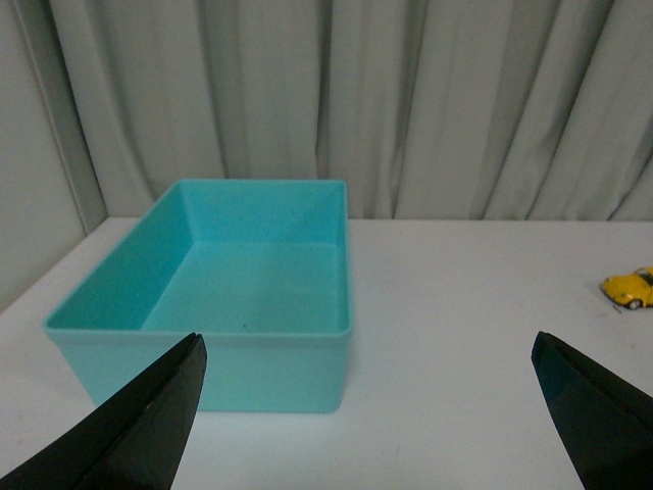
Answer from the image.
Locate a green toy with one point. not in this picture
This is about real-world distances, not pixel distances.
Measure point (354, 57) to point (593, 152), straight line. 38.2 cm
What distance separates point (583, 336) from the camera? 47.1 cm
Where in the image do you see a teal bin, and how far from the camera (in cm)? (219, 292), 52.3 cm
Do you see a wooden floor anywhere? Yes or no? no
Find the toy and give the pixel. (633, 288)
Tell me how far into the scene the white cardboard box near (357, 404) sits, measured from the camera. no white cardboard box in this image
